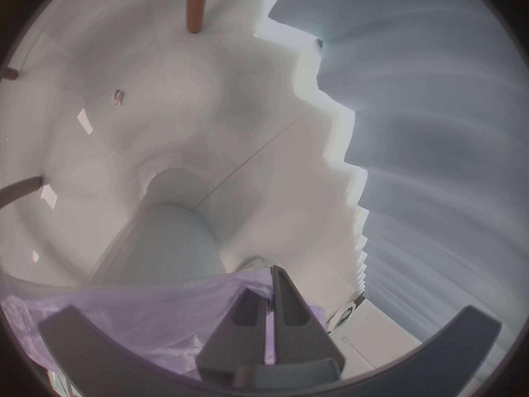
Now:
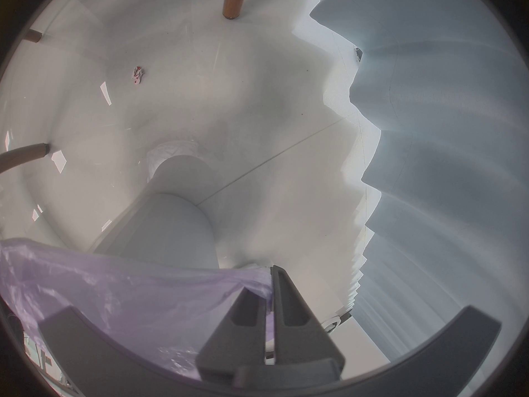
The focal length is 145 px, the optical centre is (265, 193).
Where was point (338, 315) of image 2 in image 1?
[351, 300]
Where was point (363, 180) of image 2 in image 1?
[346, 161]
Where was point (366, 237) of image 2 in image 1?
[361, 216]
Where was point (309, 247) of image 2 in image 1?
[307, 235]
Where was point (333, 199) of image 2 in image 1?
[321, 184]
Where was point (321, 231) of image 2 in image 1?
[316, 217]
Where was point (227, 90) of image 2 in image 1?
[202, 99]
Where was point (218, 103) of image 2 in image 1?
[195, 113]
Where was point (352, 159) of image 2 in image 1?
[332, 143]
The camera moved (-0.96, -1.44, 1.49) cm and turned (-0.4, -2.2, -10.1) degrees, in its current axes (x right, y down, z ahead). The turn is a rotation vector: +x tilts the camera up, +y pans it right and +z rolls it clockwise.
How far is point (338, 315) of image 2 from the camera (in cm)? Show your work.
Match in image 1: (351, 300)
Lens distortion: too large to triangulate
Estimated depth ≈ 119.2 cm
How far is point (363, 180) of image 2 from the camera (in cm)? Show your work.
Match in image 1: (346, 161)
Lens distortion: too large to triangulate
Estimated depth ≈ 33.5 cm
